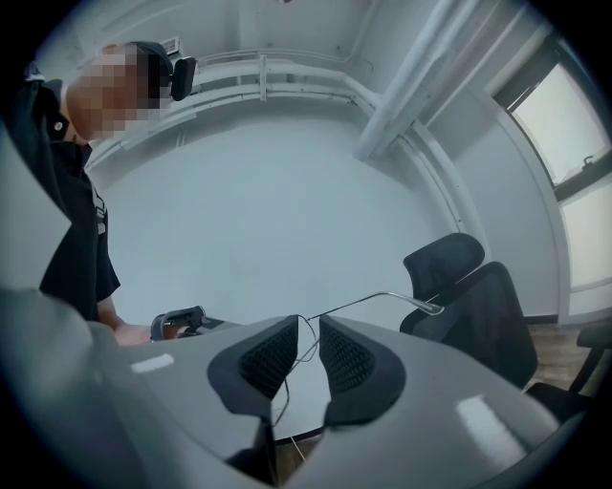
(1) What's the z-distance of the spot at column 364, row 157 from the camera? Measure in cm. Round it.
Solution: 121 centimetres
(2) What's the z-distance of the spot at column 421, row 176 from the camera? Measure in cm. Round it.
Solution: 110 centimetres
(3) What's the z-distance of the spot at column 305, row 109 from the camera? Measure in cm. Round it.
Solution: 132 centimetres
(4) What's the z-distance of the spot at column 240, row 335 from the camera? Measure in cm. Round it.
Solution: 7 centimetres
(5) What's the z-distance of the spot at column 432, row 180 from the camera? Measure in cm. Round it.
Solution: 87 centimetres
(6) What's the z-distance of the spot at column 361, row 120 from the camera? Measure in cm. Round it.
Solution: 129 centimetres
